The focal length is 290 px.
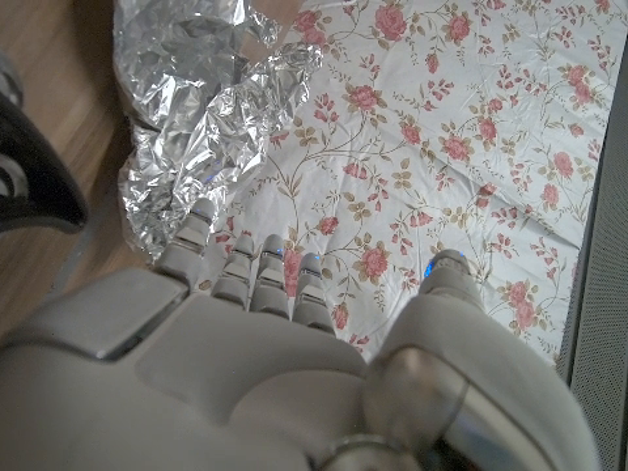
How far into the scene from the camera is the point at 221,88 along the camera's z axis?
1.029ft

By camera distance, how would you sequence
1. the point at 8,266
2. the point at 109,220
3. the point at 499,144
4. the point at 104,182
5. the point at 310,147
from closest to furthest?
1. the point at 8,266
2. the point at 104,182
3. the point at 109,220
4. the point at 310,147
5. the point at 499,144

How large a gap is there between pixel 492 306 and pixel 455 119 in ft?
1.342

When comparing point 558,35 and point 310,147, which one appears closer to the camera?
point 310,147

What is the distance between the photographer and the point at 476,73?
745mm

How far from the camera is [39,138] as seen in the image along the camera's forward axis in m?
0.104

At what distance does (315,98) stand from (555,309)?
0.716 meters

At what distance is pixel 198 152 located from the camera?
0.270 m

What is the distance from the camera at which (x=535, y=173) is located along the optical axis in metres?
0.745

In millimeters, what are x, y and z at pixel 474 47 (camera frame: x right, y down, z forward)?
(398, -431, 754)

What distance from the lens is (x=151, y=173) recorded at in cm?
24.2

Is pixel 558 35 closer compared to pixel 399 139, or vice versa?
pixel 399 139

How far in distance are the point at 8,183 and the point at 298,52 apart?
0.829 feet

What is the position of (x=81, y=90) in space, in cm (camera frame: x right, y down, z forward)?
(-14.1, -8.1, 17.4)

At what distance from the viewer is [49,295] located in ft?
0.721

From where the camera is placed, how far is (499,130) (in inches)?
29.03

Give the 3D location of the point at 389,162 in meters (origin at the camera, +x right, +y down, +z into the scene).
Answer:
(0.165, -0.147, 0.654)

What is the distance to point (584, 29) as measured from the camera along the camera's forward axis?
0.853m

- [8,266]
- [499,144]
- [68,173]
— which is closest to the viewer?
[68,173]

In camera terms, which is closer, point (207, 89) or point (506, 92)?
point (207, 89)

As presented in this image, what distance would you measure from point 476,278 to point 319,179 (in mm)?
408

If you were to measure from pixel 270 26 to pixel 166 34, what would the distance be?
0.452ft

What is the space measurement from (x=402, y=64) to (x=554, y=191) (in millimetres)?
478
